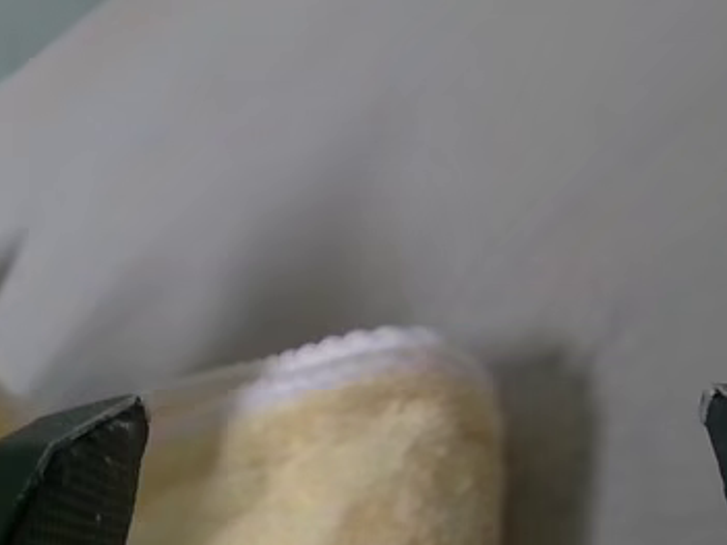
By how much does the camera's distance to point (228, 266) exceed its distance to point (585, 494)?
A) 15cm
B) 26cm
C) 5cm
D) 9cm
A)
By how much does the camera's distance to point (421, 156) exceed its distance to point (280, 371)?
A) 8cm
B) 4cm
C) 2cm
A)
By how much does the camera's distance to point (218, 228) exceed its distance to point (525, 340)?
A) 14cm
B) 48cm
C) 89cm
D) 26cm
A)
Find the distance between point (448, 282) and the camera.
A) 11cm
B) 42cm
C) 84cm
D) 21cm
D)
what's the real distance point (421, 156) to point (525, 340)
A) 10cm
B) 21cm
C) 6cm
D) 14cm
A)
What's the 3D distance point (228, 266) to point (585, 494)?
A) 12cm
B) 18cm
B)
